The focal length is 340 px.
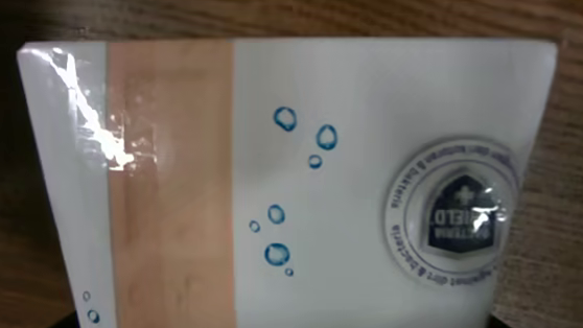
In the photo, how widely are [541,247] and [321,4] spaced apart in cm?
9.2

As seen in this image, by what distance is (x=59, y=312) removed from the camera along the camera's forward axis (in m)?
0.11

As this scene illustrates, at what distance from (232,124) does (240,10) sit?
0.05 m

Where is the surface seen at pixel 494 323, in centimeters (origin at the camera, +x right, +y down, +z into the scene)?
(3.9, 3.1, 6.5)

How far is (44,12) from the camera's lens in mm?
89

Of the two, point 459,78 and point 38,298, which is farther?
point 38,298

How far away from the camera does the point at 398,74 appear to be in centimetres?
4.9

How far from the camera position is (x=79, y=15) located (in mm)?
89

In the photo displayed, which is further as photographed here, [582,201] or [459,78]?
[582,201]

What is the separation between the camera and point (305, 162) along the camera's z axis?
0.05 m

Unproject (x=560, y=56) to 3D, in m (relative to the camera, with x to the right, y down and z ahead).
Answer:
(0.069, -0.028, 0.087)

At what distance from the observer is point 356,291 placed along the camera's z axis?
55 millimetres

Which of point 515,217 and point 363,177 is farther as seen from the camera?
point 515,217

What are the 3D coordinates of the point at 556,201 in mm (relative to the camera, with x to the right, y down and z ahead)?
(74, 10, 94)

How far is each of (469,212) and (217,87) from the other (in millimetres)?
43

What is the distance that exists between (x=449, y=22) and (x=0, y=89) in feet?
0.40

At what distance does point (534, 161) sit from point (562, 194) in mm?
13

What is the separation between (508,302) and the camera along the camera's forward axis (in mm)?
100

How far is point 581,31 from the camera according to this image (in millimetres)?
85

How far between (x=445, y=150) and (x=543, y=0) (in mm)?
65

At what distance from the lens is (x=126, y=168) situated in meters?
0.05
